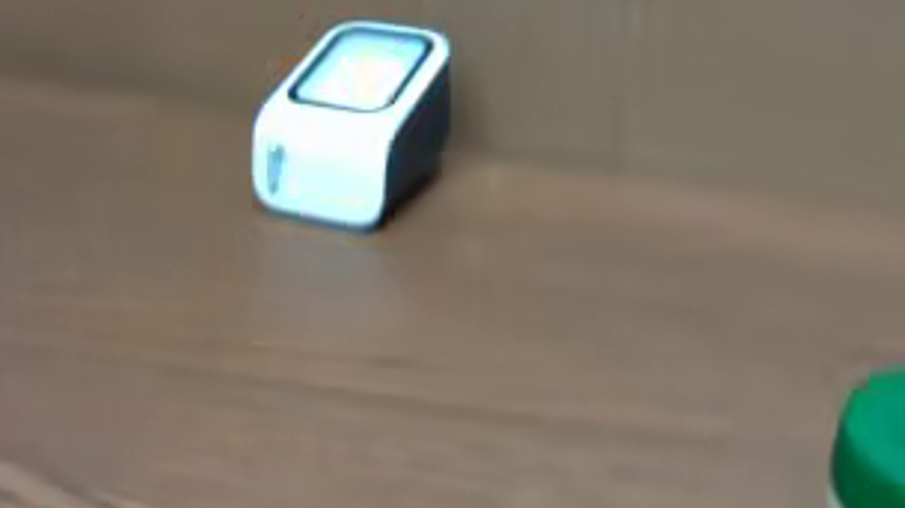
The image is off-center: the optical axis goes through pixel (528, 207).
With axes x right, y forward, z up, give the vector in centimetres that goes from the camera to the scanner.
(-9.9, 54.8, 4.7)

